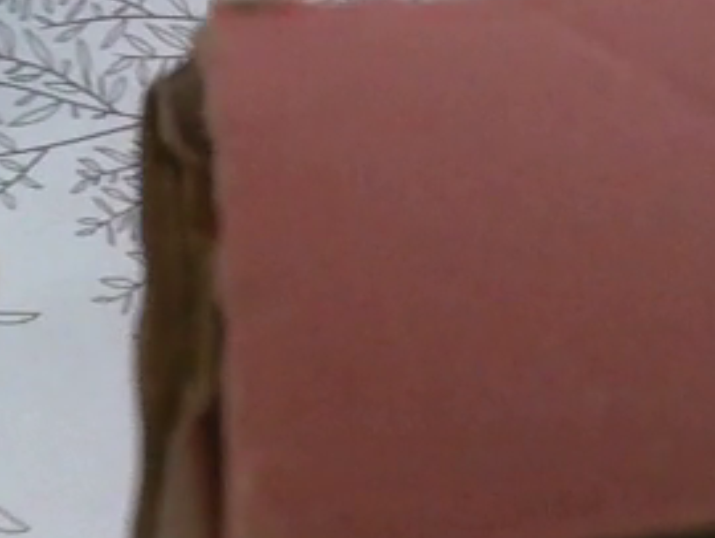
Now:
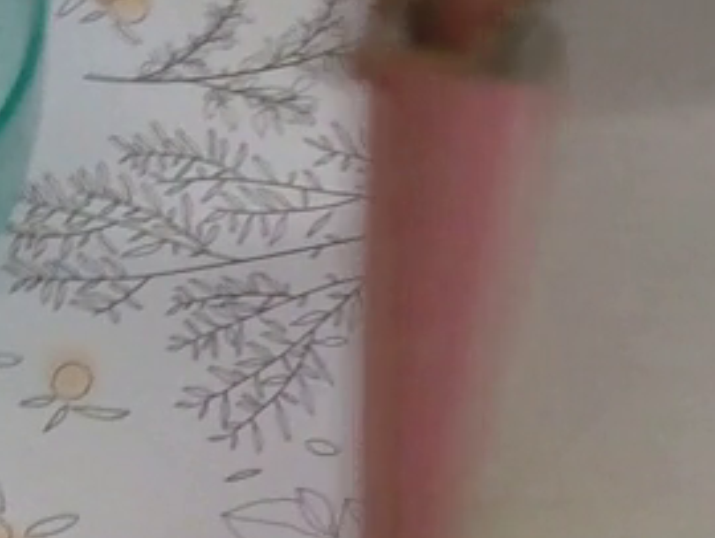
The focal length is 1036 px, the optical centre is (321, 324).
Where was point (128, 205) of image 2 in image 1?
[10, 60]
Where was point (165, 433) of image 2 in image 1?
[84, 334]
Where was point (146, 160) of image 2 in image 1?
out of view
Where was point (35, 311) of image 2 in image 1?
out of view
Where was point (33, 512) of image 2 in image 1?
out of view
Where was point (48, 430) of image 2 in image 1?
out of view
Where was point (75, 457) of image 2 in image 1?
out of view
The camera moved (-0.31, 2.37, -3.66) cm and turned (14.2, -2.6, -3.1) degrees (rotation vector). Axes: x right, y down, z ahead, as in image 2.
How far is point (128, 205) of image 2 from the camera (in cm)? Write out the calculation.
Same point in image 1: (10, 60)
Lens distortion: small
Without the rotation = (10, 60) rotated by (-14.2, 2.6, 3.1) degrees = (77, 309)
Shift in y = 309 - 205 = 104 px
Pixels from centre = 309 - 324 = -15 px
Depth = (focal length · move down - pixels from centre · move ahead) / shift = (1036 · 2.37 - (-15) · (-3.66)) / 104 = (2455.32 - 54.9) / 104 = 2400.42 / 104 = 23.1 cm
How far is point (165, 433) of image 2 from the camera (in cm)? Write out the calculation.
Same point in image 1: (84, 334)
Lens distortion: small
Without the rotation = (84, 334) rotated by (-14.2, 2.6, 3.1) degrees = (119, 583)
Shift in y = 583 - 433 = 150 px
Pixels from centre = 583 - 324 = 259 px
Depth = (focal length · move down - pixels from centre · move ahead) / shift = (1036 · 2.37 - 259 · (-3.66)) / 150 = (2455.32 - (-947.94)) / 150 = 3403.26 / 150 = 22.7 cm
